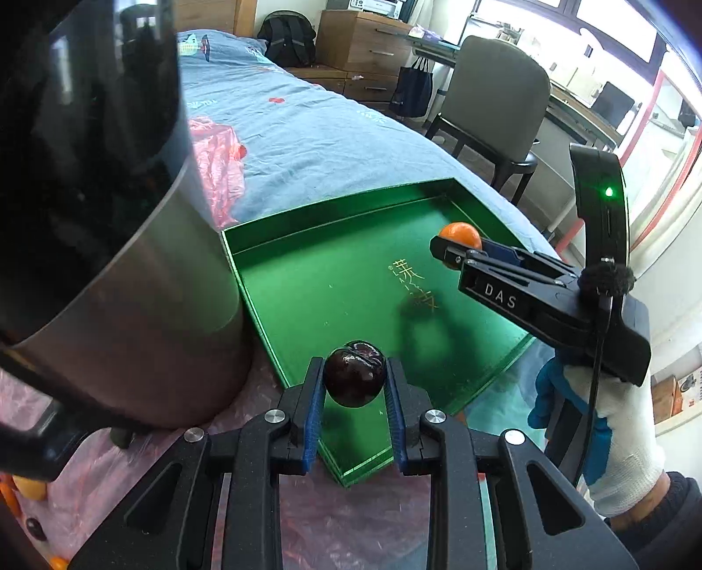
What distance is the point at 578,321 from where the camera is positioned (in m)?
0.087

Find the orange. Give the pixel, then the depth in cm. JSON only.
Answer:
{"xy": [460, 233], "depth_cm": 19.9}

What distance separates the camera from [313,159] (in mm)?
341

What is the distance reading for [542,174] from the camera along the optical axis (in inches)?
45.26

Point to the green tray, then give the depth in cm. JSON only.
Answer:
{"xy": [333, 280], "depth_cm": 24.1}

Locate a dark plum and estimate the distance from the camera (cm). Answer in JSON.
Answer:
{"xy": [354, 373], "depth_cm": 10.0}

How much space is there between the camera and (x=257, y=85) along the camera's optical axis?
0.572 meters

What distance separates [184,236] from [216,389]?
10.8cm

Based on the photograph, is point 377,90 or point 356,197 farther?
point 377,90

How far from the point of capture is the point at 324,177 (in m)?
0.321

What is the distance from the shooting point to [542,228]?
4.180 feet

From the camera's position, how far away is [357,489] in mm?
148

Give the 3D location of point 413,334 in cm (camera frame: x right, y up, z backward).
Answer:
(5.2, -3.2, -22.6)

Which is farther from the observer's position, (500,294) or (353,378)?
(500,294)

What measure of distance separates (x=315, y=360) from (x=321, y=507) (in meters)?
0.112

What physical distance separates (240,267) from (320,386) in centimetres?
17.2

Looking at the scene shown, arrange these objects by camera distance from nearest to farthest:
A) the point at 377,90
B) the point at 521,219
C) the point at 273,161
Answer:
the point at 273,161
the point at 521,219
the point at 377,90

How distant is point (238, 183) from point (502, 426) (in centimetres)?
37.8

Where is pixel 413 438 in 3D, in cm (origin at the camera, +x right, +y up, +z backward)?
(1.7, -4.0, -6.7)

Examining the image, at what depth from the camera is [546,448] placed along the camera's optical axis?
13.8 centimetres
